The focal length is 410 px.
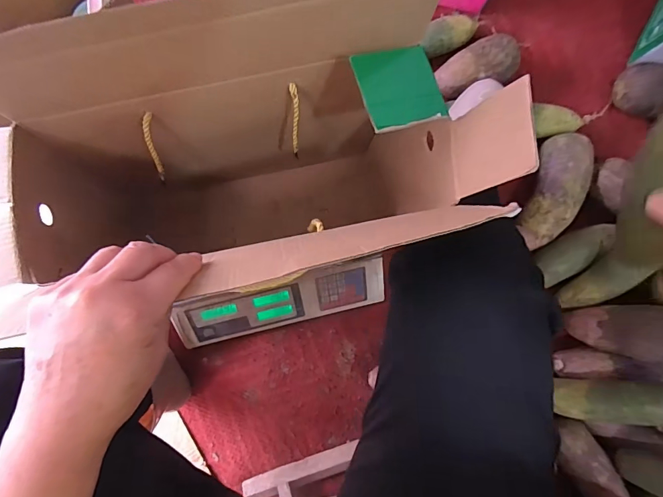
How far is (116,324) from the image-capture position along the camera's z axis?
18.7cm

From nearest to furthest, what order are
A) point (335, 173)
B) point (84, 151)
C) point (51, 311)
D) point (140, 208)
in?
point (51, 311), point (84, 151), point (140, 208), point (335, 173)

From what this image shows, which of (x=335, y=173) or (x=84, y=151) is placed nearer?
(x=84, y=151)

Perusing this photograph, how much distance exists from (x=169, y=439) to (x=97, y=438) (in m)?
0.493

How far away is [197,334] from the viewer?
0.623m

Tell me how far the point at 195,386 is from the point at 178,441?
0.302ft

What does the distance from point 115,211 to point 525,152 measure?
0.399 m

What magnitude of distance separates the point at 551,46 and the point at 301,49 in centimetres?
63.9

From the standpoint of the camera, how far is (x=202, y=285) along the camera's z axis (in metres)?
0.240

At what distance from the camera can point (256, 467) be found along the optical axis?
64.2 cm

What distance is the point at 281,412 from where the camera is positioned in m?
0.654

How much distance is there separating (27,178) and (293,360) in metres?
0.466

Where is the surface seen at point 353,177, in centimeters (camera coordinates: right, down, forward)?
(2.6, -10.0, 59.4)

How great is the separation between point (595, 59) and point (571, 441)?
62.5 centimetres

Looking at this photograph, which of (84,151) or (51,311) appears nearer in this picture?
(51,311)

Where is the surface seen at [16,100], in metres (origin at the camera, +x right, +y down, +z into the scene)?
(-0.247, -0.115, 0.290)

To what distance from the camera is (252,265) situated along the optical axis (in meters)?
0.258

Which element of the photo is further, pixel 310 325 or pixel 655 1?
pixel 655 1

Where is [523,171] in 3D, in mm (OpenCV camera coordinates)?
(122, -49, 288)

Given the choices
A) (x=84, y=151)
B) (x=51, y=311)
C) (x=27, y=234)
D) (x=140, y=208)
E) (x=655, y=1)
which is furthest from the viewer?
(x=655, y=1)

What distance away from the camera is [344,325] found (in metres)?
0.679

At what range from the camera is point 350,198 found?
1.973 ft

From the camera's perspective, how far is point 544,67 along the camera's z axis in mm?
783
